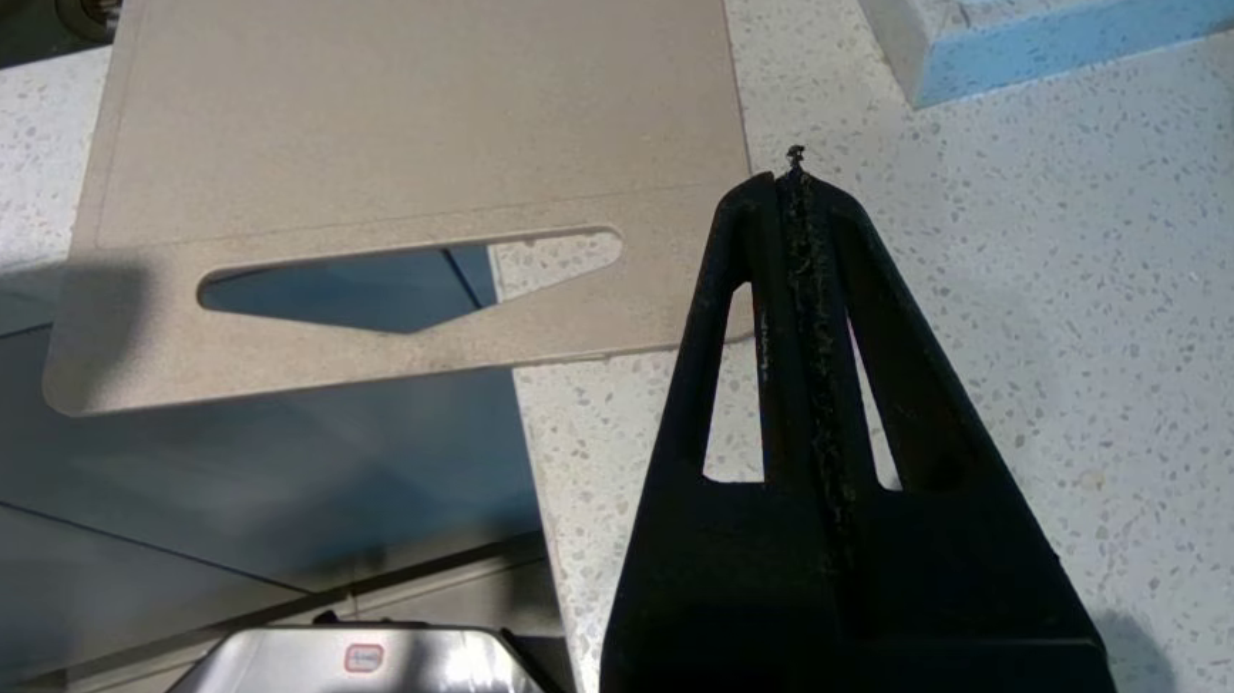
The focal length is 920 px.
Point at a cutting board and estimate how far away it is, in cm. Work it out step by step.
Pixel: (420, 69)
Endpoints: (111, 68), (732, 68)
Apparent span = 732 - 111 = 621 px
Actual span: about 23.0 cm
Distance from the camera = focal length * actual span / apparent span = 920 * 23.0 / 621 = 34.1 cm
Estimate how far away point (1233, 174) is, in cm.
32.8
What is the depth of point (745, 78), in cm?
34.5
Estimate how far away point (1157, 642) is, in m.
0.256
